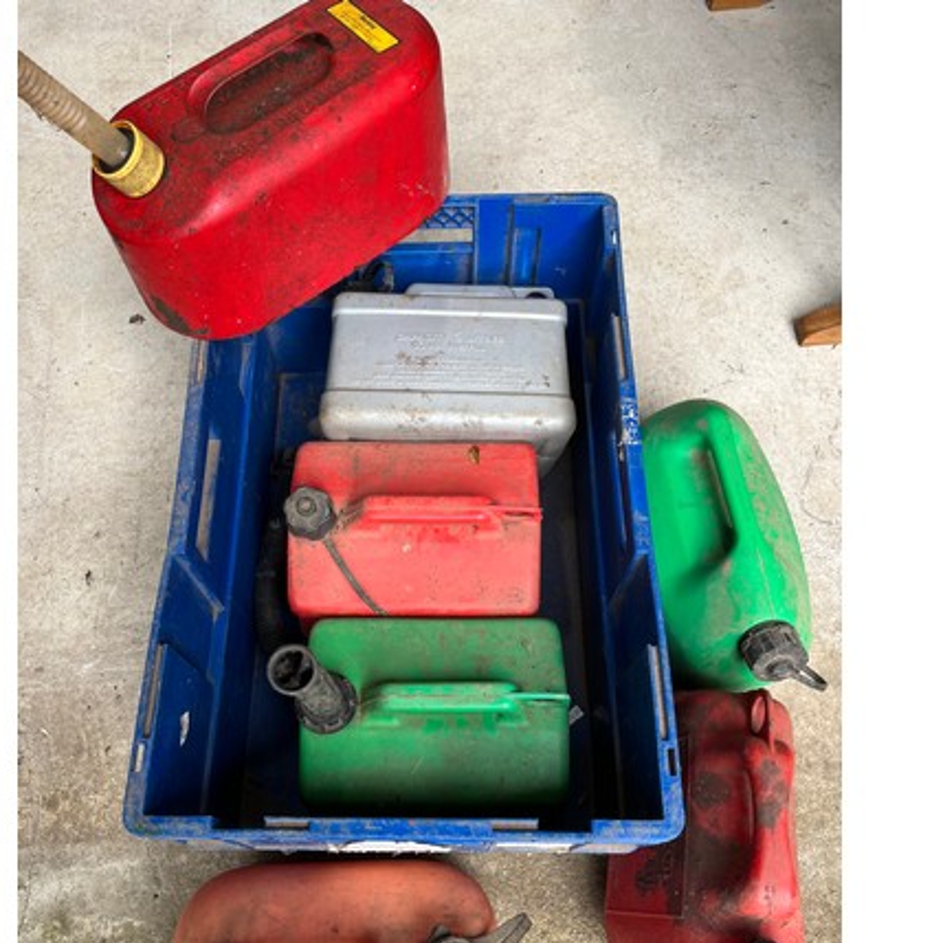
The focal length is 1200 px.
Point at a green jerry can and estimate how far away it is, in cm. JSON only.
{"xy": [429, 715], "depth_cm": 94.1}
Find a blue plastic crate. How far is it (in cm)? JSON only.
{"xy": [585, 570], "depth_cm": 114.4}
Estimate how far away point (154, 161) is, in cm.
85.2
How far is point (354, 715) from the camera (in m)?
0.934
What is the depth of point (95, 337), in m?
1.282
